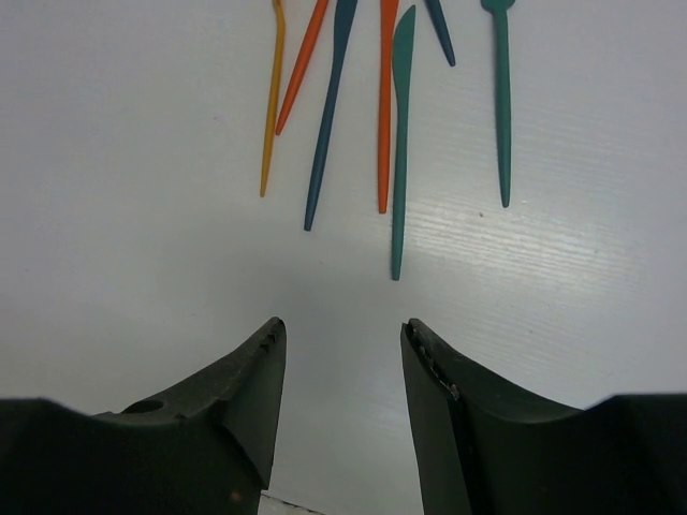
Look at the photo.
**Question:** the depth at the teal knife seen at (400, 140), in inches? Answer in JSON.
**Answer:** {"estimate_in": 11.3}

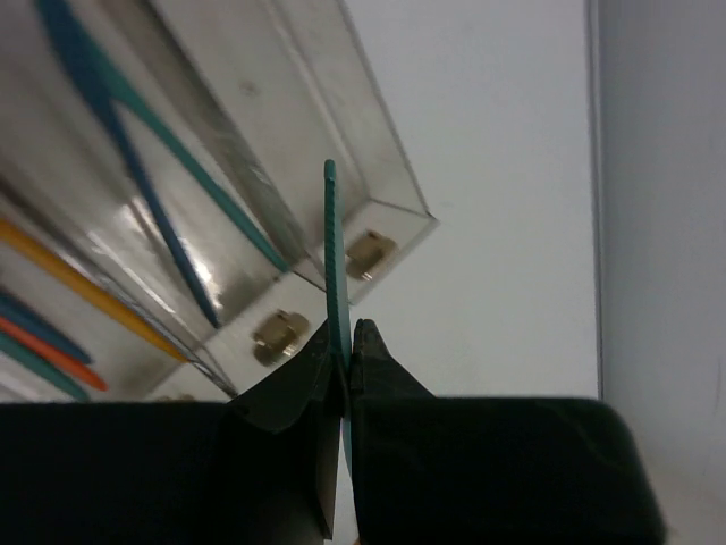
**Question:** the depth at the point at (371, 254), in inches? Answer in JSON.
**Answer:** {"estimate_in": 11.1}

